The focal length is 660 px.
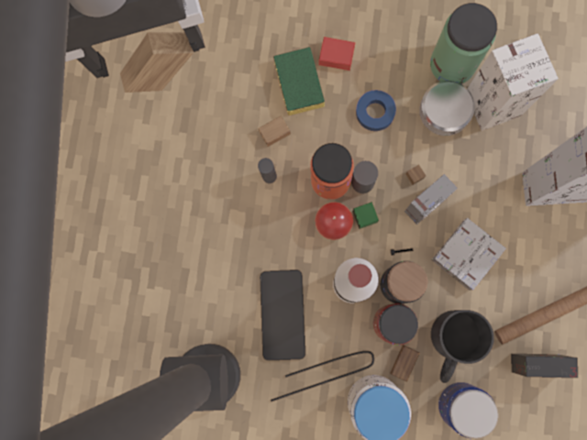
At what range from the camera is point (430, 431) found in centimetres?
102.0

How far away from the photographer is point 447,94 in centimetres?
105.9

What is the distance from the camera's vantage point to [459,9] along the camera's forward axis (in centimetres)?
95.6

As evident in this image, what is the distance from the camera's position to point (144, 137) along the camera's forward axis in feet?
3.63

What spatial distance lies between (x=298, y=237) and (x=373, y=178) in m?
0.16

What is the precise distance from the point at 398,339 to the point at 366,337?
0.10 metres

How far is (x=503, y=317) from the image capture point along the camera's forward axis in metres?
1.04

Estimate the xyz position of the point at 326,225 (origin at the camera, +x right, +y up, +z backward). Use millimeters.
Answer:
(51, -9, -1020)

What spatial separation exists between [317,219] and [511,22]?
0.48 metres

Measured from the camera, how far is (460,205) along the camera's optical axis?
106.8cm

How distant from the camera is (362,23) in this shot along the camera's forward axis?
1.12m

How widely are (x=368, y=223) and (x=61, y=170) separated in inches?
20.35

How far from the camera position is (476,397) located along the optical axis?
3.060 ft

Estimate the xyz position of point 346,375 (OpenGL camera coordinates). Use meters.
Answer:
(0.083, -0.244, -1.033)

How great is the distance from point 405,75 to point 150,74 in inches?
19.27

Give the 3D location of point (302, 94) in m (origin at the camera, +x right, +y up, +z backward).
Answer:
(0.014, 0.205, -1.075)

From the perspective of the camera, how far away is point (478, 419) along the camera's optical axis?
0.93 metres
